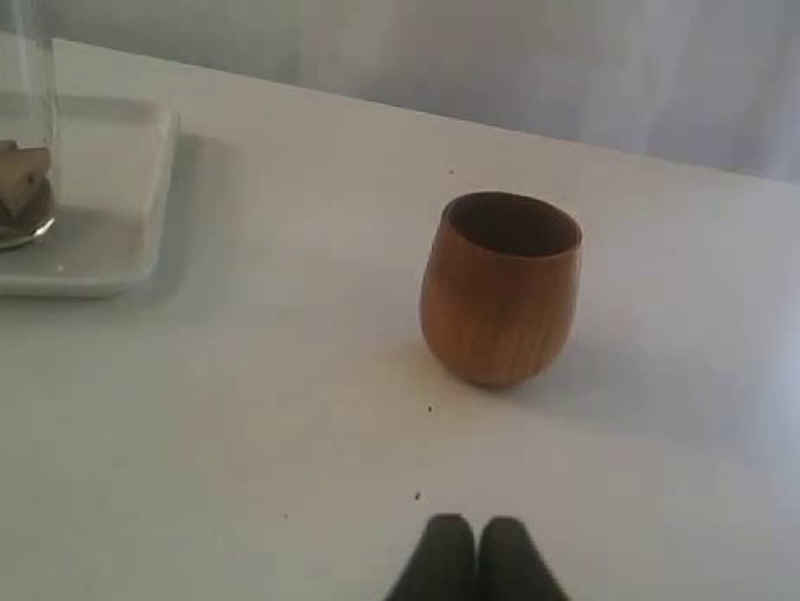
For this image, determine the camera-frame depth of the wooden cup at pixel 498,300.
It's 385 mm away.
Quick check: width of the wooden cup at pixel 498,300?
72 mm wide.
